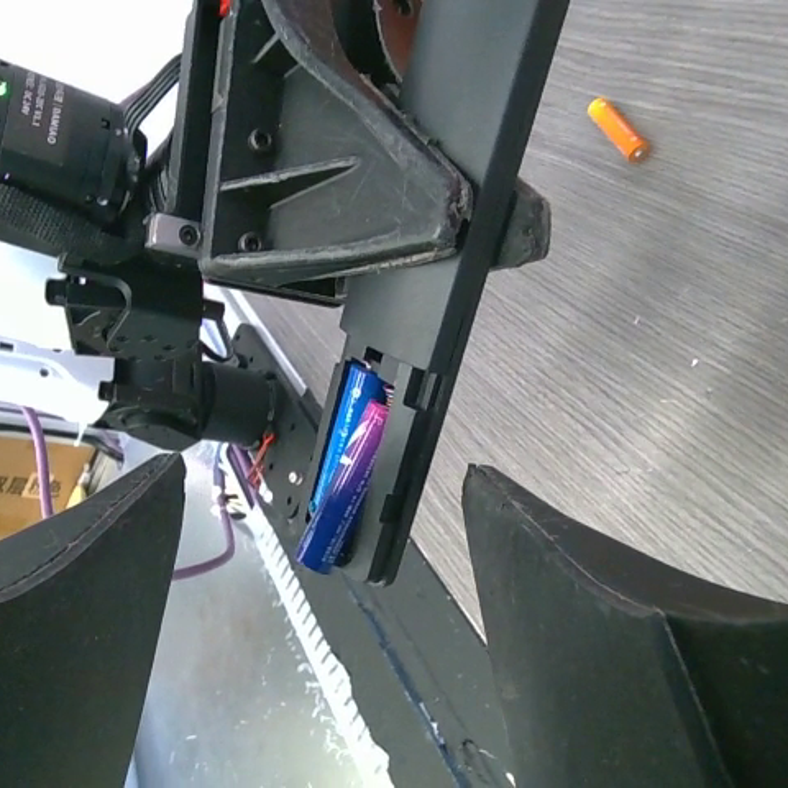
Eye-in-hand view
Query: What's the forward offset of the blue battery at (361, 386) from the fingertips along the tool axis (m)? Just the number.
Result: 0.018
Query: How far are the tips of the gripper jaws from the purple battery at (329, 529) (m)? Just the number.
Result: 0.015
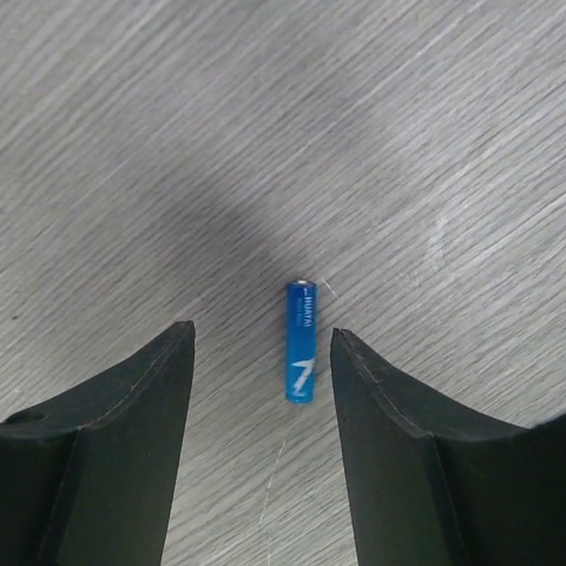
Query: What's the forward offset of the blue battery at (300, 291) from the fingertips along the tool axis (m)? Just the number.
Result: 0.018
